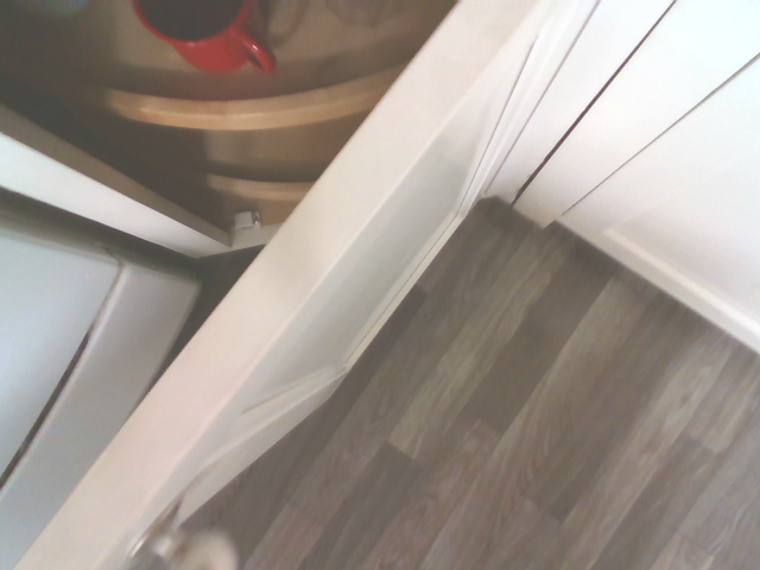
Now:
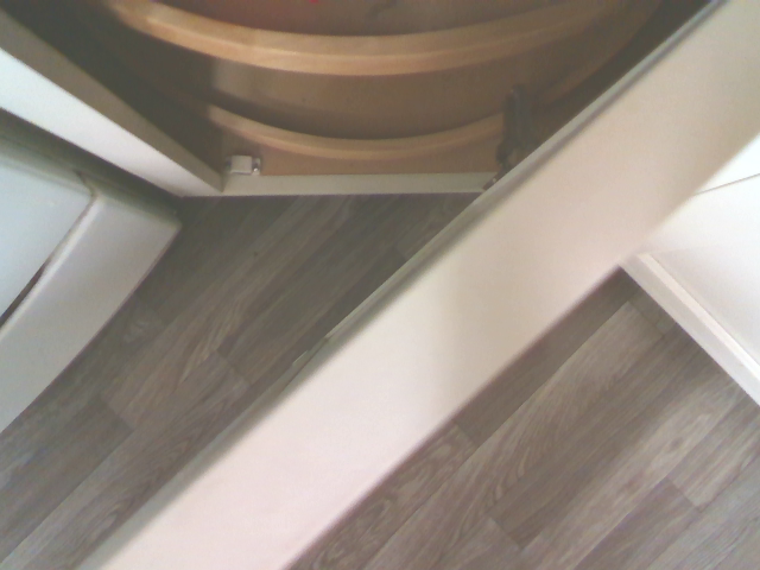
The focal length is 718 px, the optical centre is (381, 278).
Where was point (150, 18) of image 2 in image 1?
[143, 108]
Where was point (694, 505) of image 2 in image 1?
[714, 452]
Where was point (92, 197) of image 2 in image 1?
[120, 267]
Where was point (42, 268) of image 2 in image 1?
[88, 334]
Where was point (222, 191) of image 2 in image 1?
[231, 246]
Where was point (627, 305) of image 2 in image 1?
[612, 281]
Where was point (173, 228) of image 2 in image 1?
[195, 286]
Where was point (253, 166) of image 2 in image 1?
[254, 220]
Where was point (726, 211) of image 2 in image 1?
[651, 174]
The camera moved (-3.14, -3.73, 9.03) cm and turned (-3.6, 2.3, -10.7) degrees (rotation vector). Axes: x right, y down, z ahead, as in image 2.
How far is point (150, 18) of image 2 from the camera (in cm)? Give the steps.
Match in image 1: (143, 108)
Lens distortion: small
With the camera's turn undone = (143, 108) rotated by (3.6, -2.3, 10.7) degrees = (147, 11)
Parallax in y = 11 - 18 = -7 px, too small to triangulate
Depth ≈ 45.0 cm
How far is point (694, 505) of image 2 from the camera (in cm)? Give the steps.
Match in image 1: (714, 452)
Lens distortion: small
With the camera's turn undone = (714, 452) rotated by (3.6, -2.3, 10.7) degrees = (642, 457)
Parallax in x = 642 - 694 = -52 px
Pixels from centre = 642 - 381 = 261 px
Depth = (focal length × move right - pixels from centre × move ahead) / parallax = (718 × (-3.14) - 261 × 9.03) / (-52) = (-2254.52 - 2356.83) / (-52) = -4611.35 / (-52) = 88.7 cm
